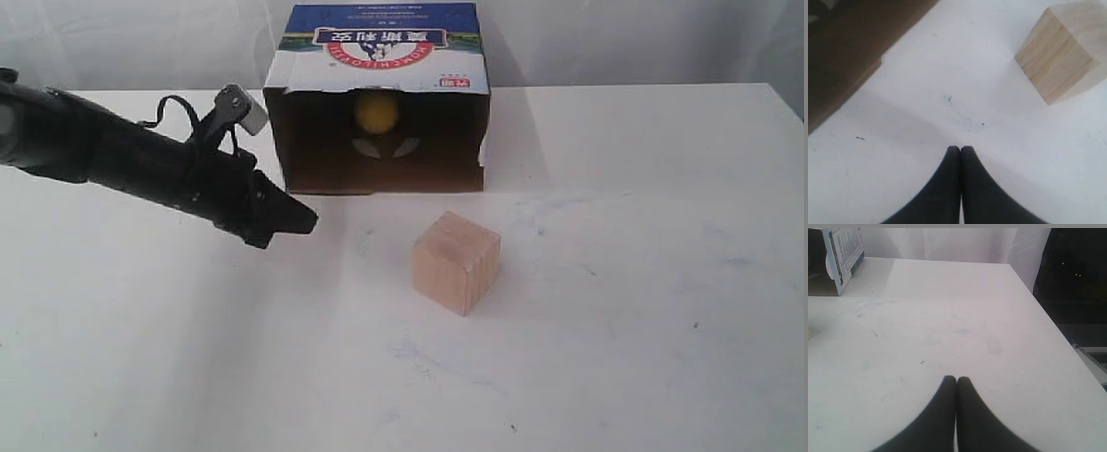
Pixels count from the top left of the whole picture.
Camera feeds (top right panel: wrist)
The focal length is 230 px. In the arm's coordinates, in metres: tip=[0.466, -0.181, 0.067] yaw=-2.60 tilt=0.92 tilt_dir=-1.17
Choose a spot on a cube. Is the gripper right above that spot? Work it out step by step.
Cube: at (1067, 49)
Going straight down, the gripper lands at: (947, 181)
Offset right in the picture: about 0.079 m
Offset up in the picture: about 0.087 m
Picture right, in the arm's axes = (cos(yaw), sin(yaw)) = (cos(-2.60), sin(-2.60)) = (-0.857, -0.516)
Picture up, in the arm's axes = (-sin(yaw), cos(yaw)) = (0.516, -0.857)
Move = offset right * picture right + offset up * picture up = 0.079 * (-0.857, -0.516) + 0.087 * (0.516, -0.857) = (-0.023, -0.115) m
Goal = tip + move = (0.466, -0.181) + (-0.023, -0.115) = (0.443, -0.296) m
Length of the move = sqrt((-0.023)^2 + (-0.115)^2) = 0.117 m
Lined up (within 0.02 m)? 0.117 >= 0.02, so no
